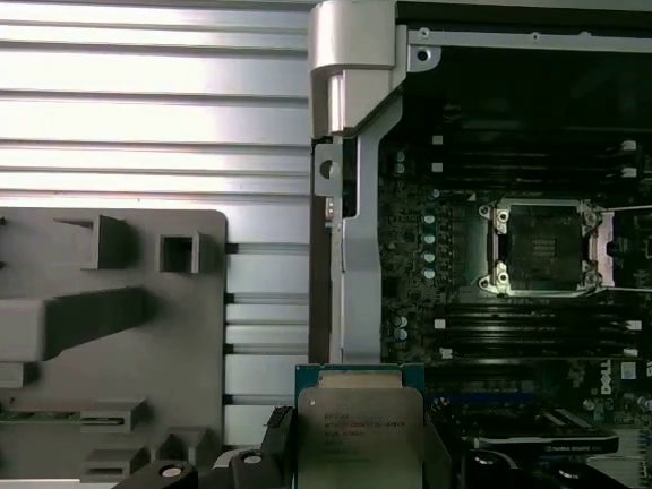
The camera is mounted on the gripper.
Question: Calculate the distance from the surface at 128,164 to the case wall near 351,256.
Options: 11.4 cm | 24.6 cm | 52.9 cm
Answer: 24.6 cm

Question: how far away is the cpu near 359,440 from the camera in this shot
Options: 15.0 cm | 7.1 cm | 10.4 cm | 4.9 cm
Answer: 15.0 cm

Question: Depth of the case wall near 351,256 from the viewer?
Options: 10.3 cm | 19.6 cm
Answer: 19.6 cm

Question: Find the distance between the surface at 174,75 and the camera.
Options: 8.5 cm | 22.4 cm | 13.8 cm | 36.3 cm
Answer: 36.3 cm

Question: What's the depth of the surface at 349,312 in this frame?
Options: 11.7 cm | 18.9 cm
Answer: 18.9 cm

